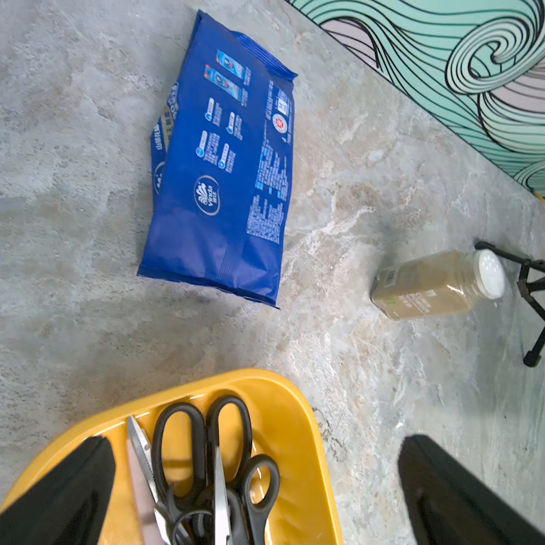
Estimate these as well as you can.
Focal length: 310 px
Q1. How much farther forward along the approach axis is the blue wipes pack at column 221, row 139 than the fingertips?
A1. 19.0 cm

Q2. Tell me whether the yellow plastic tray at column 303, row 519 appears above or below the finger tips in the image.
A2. Below

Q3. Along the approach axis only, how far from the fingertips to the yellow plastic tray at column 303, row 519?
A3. 5.2 cm

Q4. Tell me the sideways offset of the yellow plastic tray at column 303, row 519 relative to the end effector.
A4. 3.1 cm right

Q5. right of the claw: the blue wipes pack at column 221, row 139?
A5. No

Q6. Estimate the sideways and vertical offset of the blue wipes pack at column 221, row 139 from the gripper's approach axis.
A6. 2.6 cm left, then 7.1 cm up

